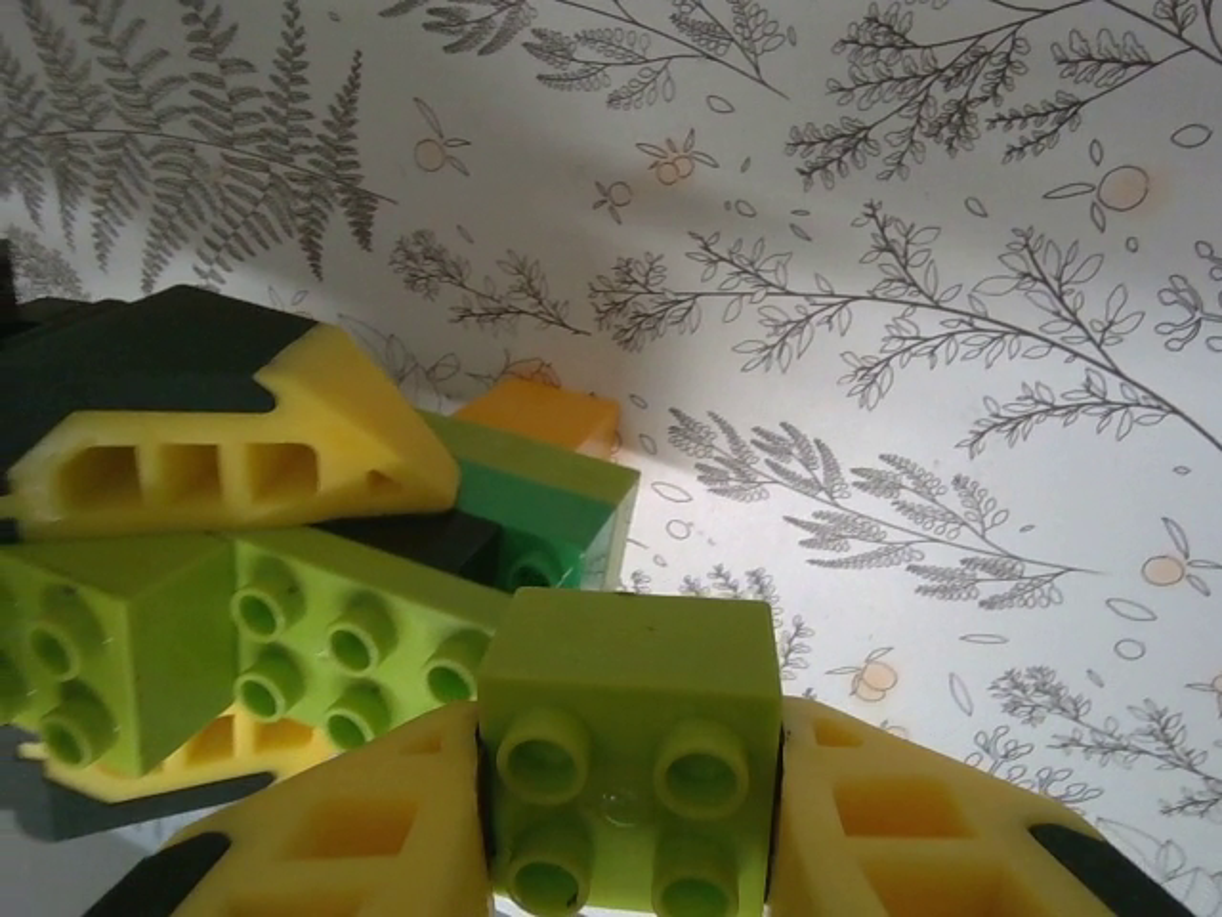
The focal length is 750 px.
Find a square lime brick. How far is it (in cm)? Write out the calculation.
Position in the image: (629, 734)
Edge pixels: (482, 752), (778, 752)
Apparent size = 778 - 482 = 296 px
Actual size ≈ 3.1 cm
Depth = focal length * actual size / apparent size = 750 * 3.1 / 296 = 7.9 cm
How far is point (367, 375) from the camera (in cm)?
13.3
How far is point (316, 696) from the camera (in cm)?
11.9
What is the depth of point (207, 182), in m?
0.21
